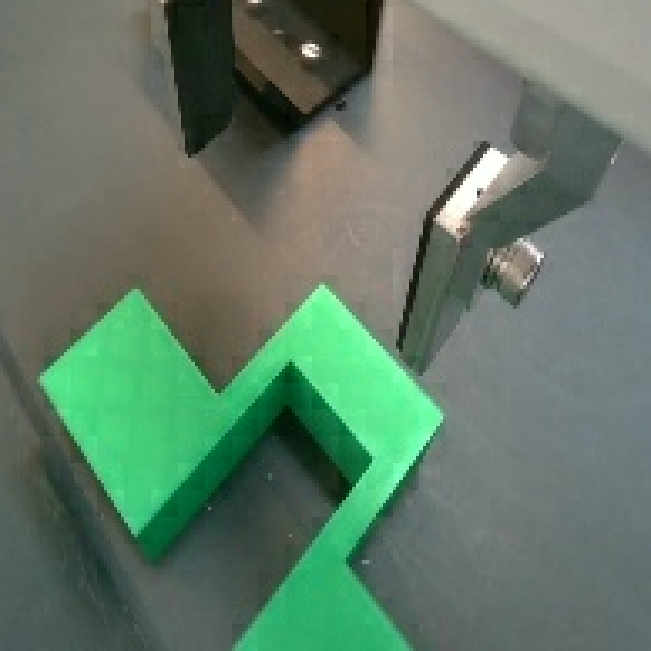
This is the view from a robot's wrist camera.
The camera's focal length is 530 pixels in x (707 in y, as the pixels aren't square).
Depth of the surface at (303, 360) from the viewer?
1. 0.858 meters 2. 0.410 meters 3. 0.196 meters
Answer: 3
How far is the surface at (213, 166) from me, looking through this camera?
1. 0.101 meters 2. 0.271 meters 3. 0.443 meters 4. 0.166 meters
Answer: 2
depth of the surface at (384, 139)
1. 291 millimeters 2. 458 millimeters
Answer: 1
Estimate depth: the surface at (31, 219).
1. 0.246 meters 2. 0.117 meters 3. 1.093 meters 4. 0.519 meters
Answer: 1
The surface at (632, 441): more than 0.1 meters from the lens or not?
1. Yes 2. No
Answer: 1
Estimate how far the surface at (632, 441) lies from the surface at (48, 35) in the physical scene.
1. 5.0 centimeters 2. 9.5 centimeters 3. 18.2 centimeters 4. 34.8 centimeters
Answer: 4
